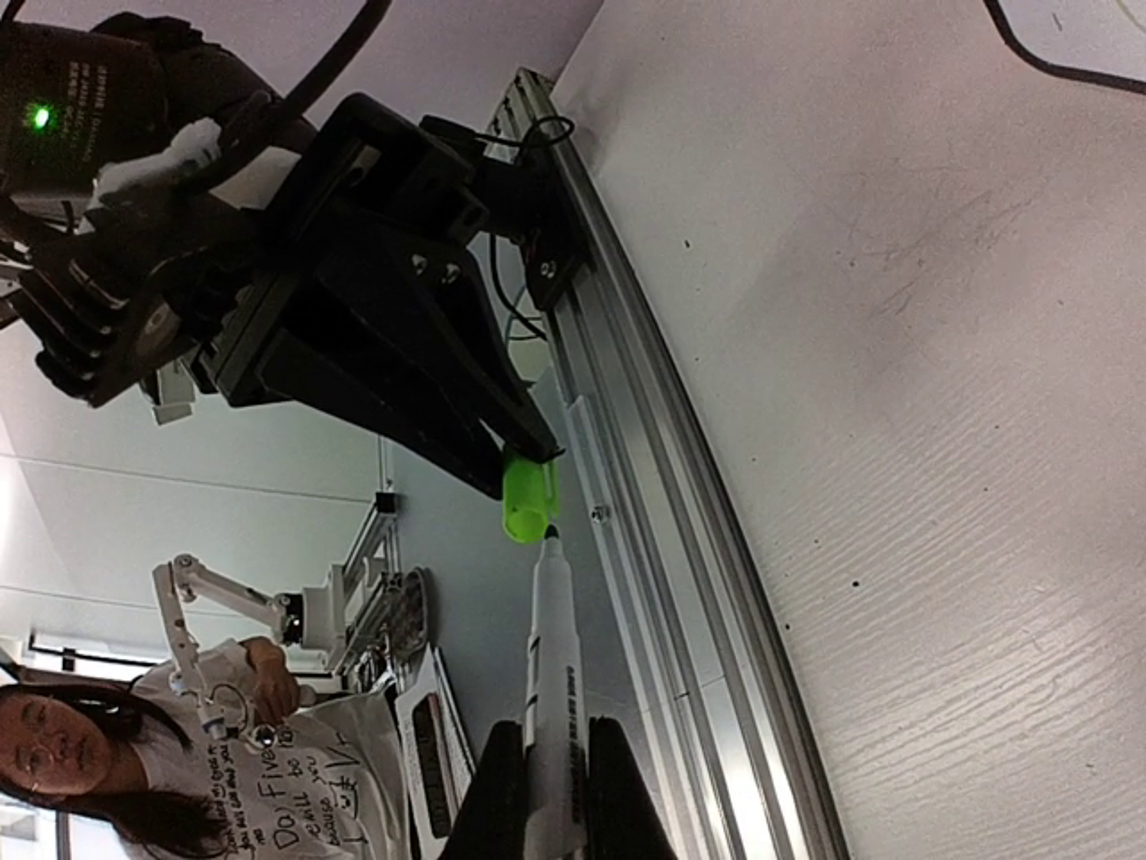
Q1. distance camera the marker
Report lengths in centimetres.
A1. 10.6

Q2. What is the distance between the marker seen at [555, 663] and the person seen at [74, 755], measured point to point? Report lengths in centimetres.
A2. 95.4

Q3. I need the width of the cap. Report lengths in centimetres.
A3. 1.4

